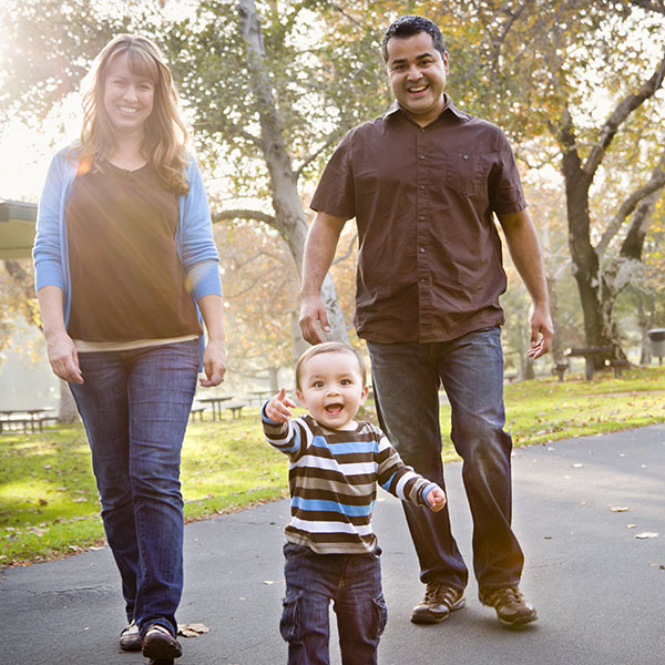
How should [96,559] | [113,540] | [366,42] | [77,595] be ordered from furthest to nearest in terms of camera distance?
[366,42] → [96,559] → [77,595] → [113,540]

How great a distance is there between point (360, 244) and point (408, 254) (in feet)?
0.83

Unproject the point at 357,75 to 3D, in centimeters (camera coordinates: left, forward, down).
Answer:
(-43, 1544, -445)

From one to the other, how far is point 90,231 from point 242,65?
13900 millimetres

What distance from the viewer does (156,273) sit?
3.35 m

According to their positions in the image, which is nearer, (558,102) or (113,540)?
(113,540)

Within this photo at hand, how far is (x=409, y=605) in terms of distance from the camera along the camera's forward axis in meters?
3.90

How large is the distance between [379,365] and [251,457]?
36.1ft

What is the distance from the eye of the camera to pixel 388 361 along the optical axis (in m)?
3.75

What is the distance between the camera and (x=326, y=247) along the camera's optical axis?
154 inches

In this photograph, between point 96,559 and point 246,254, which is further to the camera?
point 246,254

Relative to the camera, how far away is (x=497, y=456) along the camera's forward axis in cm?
356

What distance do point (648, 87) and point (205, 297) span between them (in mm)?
20579

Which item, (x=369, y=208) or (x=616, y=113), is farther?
(x=616, y=113)

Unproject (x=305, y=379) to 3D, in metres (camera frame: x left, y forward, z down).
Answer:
(0.08, 2.79, 0.15)

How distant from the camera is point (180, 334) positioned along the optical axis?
11.0 ft

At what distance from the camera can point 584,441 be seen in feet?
31.6

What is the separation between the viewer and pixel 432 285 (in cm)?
363

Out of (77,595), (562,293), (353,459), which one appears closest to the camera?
(353,459)

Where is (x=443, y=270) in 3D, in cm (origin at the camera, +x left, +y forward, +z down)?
(-46, 364, -25)

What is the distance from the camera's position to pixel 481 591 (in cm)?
363

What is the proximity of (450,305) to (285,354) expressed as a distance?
140ft

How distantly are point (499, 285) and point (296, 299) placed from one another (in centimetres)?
3196
